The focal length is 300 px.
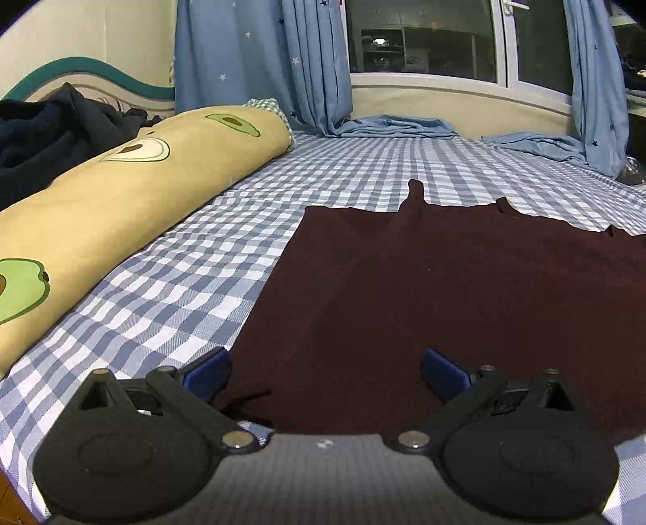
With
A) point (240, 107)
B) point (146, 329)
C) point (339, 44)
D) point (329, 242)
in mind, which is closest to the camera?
point (146, 329)

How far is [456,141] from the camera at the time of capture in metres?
1.063

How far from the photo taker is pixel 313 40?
95.8cm

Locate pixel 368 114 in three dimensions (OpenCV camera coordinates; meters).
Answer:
(0.194, -0.787, 1.261)

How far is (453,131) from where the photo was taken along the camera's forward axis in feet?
3.837

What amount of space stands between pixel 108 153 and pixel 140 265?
287mm

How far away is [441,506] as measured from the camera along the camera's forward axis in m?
0.038

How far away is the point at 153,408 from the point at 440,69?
1658 mm

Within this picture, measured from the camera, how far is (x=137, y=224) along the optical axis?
31.5 cm

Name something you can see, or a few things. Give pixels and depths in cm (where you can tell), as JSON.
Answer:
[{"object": "yellow avocado-print bolster", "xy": [120, 194], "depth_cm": 30.4}, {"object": "dark maroon garment", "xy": [424, 282]}]

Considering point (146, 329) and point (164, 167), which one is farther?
point (164, 167)

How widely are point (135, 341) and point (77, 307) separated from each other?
0.121m

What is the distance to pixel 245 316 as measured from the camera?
0.214m

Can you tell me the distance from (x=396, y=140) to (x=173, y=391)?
1.158m

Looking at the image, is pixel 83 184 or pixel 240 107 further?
pixel 240 107

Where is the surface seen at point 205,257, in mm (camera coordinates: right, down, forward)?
(-131, -24, 302)

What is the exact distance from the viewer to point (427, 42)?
3.575 feet

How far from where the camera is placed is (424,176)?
0.537 meters
